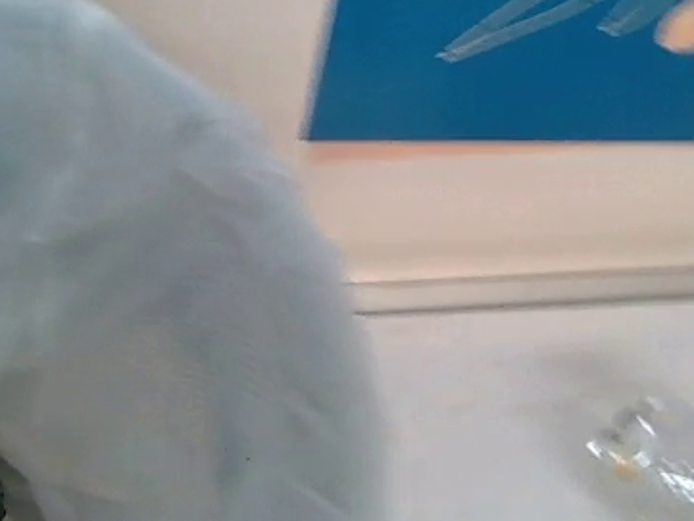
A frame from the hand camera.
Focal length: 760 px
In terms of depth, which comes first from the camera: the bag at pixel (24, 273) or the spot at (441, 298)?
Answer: bag at pixel (24, 273)
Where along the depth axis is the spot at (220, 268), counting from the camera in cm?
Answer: 18.4
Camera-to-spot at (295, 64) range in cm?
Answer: 34.7
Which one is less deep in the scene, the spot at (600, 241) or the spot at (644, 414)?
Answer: spot at (644, 414)
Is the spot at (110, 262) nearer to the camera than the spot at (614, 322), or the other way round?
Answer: spot at (110, 262)
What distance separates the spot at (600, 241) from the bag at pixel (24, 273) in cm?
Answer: 39.6
